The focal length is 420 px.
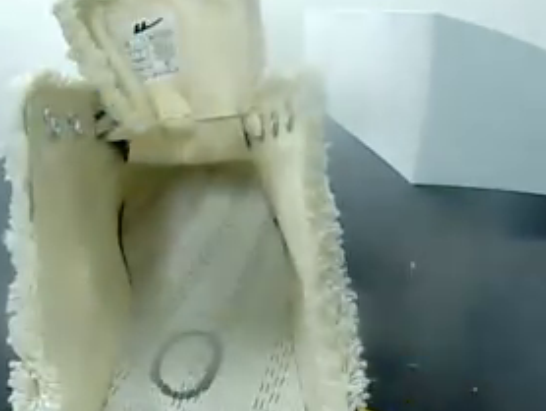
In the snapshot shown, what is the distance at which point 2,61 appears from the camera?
1266 millimetres

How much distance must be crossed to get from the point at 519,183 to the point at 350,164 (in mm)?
170

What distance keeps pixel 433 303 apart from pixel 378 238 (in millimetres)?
63

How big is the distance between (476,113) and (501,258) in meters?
0.14

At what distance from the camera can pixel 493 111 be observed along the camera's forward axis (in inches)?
12.34

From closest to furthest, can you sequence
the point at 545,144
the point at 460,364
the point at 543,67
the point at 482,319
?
the point at 460,364 < the point at 482,319 < the point at 543,67 < the point at 545,144

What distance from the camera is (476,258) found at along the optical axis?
23.2 centimetres

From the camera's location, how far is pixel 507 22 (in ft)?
4.18

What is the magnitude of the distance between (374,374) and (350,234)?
11.0 cm

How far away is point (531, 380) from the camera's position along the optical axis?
143 mm

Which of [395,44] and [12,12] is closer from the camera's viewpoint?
[395,44]

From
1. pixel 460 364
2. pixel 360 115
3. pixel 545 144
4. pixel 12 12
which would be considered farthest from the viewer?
pixel 12 12

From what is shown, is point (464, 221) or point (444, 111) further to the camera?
point (444, 111)

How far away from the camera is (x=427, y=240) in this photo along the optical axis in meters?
0.24

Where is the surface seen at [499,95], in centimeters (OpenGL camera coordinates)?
(19.3, 9.9, -30.8)

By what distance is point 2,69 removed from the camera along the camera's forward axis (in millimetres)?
1275

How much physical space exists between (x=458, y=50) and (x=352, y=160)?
0.460ft

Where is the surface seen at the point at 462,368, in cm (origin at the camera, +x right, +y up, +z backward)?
(8.0, -6.3, -14.9)

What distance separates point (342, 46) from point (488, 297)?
14.21 inches

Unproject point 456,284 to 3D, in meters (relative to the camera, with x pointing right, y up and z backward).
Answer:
(0.099, -0.038, -0.205)

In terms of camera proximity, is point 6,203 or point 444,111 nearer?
point 6,203

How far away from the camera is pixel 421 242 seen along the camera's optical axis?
243 millimetres

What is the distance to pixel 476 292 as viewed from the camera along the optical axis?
0.656ft
